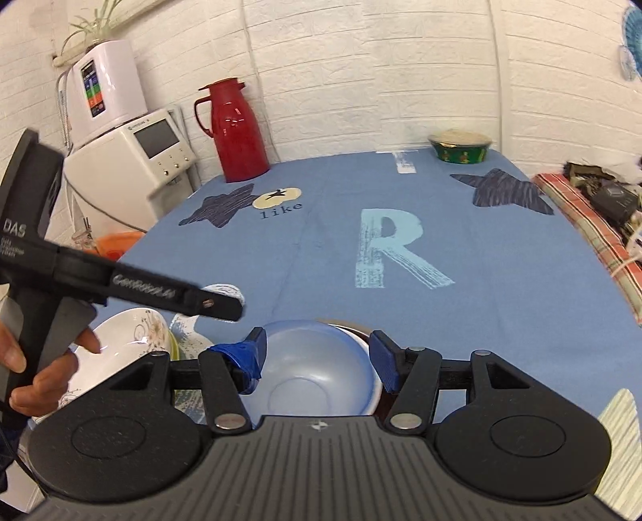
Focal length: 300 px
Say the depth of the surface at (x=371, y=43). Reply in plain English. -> The distance between the lens and the surface at (x=371, y=43) is 62.2 centimetres.
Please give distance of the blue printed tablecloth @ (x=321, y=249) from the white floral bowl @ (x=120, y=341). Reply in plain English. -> The estimated distance from the white floral bowl @ (x=120, y=341) to the blue printed tablecloth @ (x=321, y=249) is 30.3 centimetres.
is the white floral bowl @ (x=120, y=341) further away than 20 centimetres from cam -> Yes.
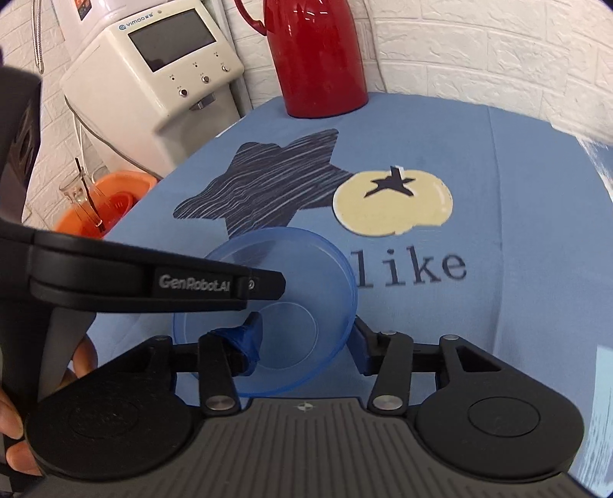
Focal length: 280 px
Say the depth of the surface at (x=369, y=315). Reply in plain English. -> The distance between the lens and the surface at (x=369, y=315) is 17.3 centimetres.
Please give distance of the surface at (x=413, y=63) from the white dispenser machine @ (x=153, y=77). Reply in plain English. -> The estimated distance from the white dispenser machine @ (x=153, y=77) to the surface at (x=413, y=63) is 42.2 centimetres.
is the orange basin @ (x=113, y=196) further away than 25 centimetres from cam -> Yes.
